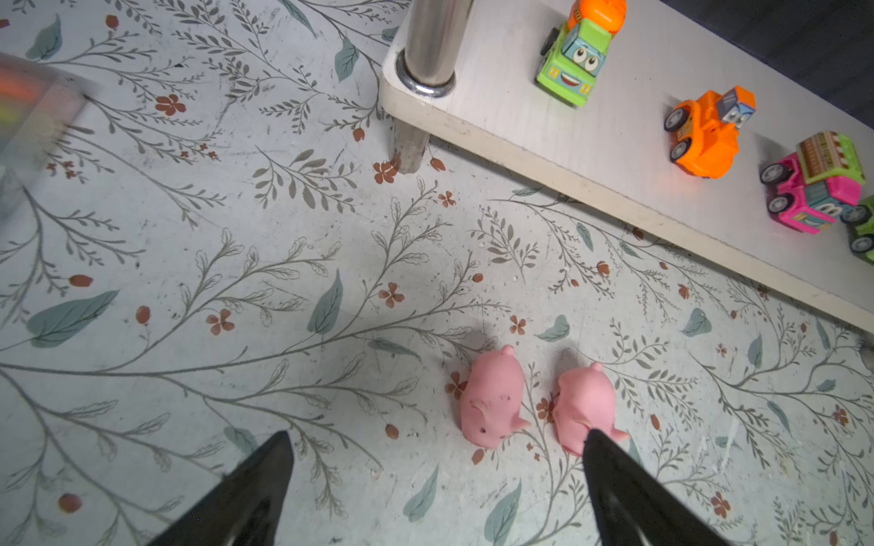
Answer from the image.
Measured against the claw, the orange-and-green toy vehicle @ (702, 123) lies right.
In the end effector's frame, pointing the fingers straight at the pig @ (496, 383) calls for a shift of 3 cm right and 3 cm down.
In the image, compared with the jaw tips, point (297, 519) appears lower.
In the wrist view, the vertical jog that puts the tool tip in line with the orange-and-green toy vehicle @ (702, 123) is 8 cm up.
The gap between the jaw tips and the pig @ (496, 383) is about 7 cm.
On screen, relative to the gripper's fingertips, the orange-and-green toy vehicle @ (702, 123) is higher.
